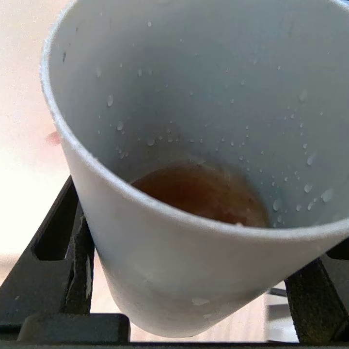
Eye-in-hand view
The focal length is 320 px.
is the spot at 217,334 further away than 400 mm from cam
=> no
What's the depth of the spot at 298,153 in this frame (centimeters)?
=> 9.8
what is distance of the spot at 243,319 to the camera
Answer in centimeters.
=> 24.5
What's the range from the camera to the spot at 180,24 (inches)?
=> 3.6
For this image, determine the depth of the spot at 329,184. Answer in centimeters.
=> 8.3
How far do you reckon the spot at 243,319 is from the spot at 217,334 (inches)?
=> 1.0
